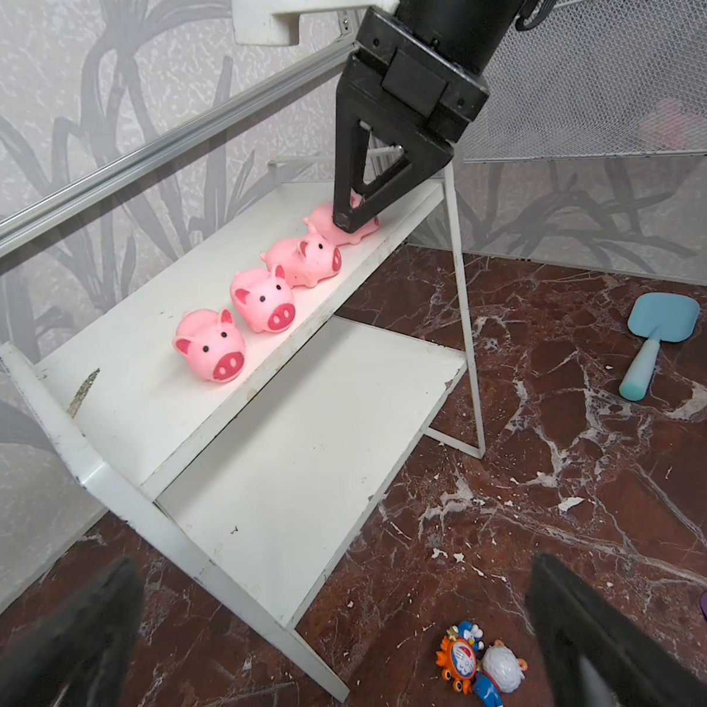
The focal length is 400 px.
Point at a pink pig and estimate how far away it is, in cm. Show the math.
Location: (210, 344)
Edges: (193, 311), (228, 381)
Size in pixels = sqrt((228 - 193)^2 + (381 - 311)^2) = 78 px
Physical size: about 4.2 cm
Distance = focal length * physical size / size in pixels = 400 * 4.2 / 78 = 21.5 cm
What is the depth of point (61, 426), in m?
0.183
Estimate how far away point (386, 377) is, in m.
0.420
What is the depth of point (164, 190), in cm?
62.9
